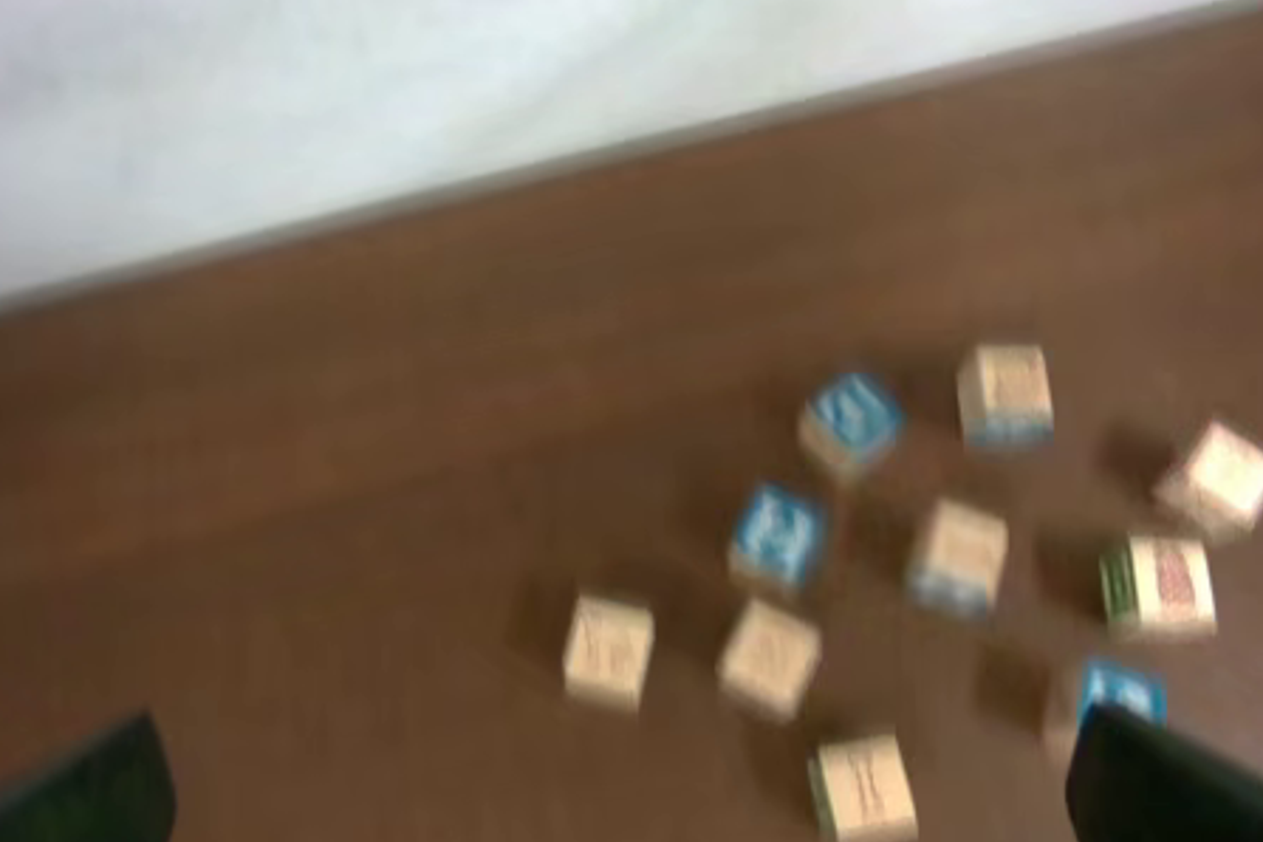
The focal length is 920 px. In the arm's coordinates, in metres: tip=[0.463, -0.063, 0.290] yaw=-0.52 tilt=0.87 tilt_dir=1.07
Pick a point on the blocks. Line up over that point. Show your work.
Blocks: at (959, 555)
Where the gripper would land: (635, 812)
Offset right in the picture ≈ 0.133 m
Offset up in the picture ≈ 0.098 m
Picture right, in the arm's axes = (cos(yaw), sin(yaw)) = (cos(-0.52), sin(-0.52)) = (0.868, -0.497)
Picture up, in the arm's axes = (-sin(yaw), cos(yaw)) = (0.497, 0.868)
Move = offset right · picture right + offset up · picture up = 0.133 · (0.868, -0.497) + 0.098 · (0.497, 0.868) = (0.164, 0.019) m
New position = tip + move = (0.463, -0.063) + (0.164, 0.019) = (0.627, -0.044) m
Distance to move = √(0.164² + 0.019²) = 0.165 m
Lined up before moving (within 0.02 m)? 0.165 ≥ 0.02, so no
